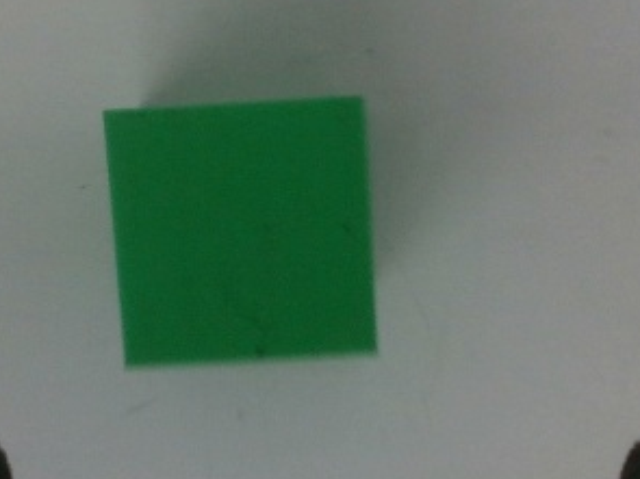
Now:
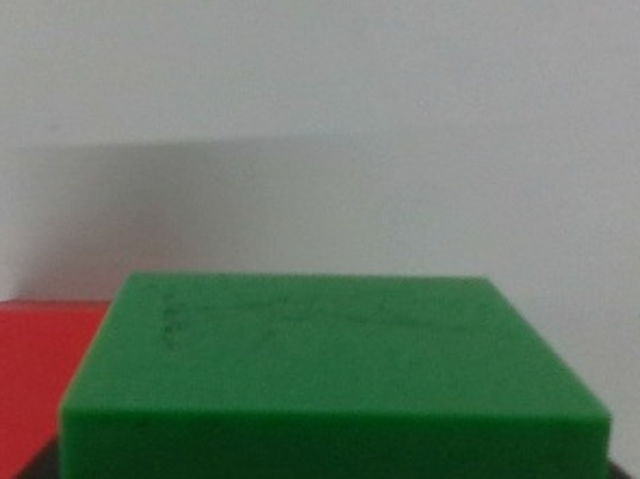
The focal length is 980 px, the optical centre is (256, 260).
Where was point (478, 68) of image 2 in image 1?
out of view
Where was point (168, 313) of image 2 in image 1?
moved
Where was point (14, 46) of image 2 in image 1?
out of view
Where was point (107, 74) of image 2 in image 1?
out of view
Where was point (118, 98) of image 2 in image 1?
out of view
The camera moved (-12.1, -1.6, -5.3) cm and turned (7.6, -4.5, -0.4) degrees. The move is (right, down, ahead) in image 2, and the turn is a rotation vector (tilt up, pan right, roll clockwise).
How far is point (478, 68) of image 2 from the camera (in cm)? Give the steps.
Match in image 1: out of view, so can't triangulate
Depth by eye ≈ 29.1 cm
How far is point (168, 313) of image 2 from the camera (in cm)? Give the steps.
Match in image 1: it moved, so can't triangulate
Depth by eye ≈ 13.3 cm
